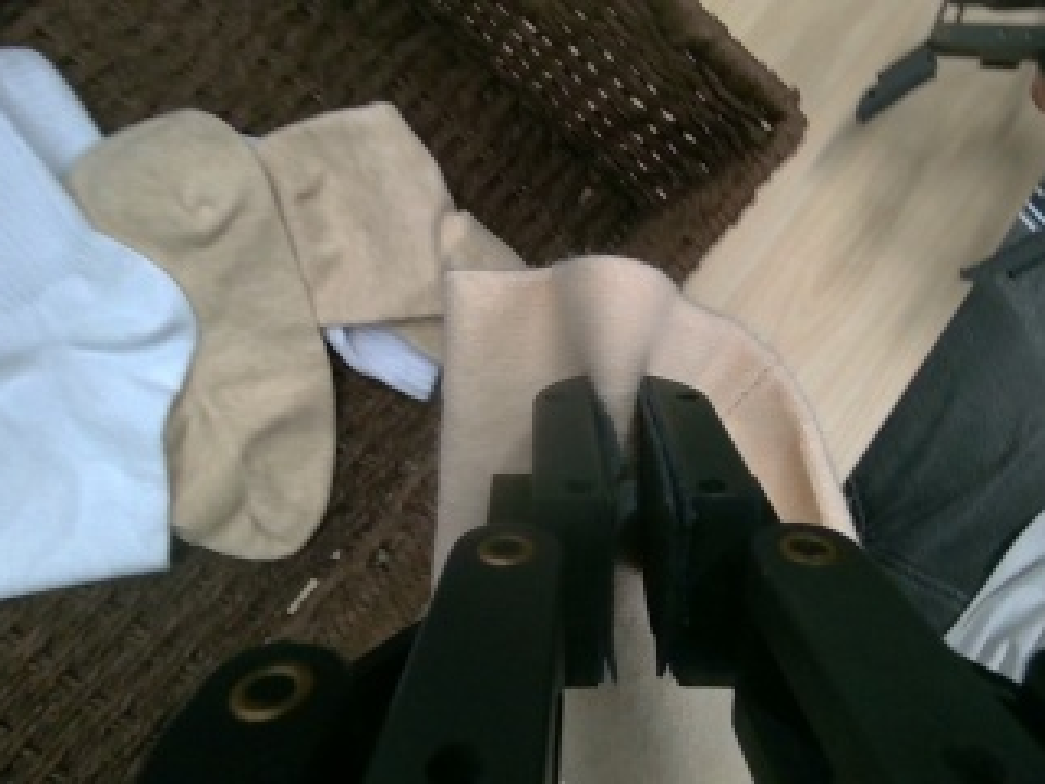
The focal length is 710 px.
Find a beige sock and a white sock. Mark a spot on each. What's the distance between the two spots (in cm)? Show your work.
Beige sock: pixel (171, 187), depth ≈ 24.4 cm
White sock: pixel (44, 318), depth ≈ 24.5 cm
Gap in the image plane ≈ 6.4 cm
Depth gap = 24.5 − 24.4 = 0.1 cm
Total distance = √(gap in the image plane² + depth gap²) = √(6.4² + 0.1²) = 6.4 cm
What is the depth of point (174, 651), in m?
0.261
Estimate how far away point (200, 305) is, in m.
0.258
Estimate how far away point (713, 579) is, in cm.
7.9
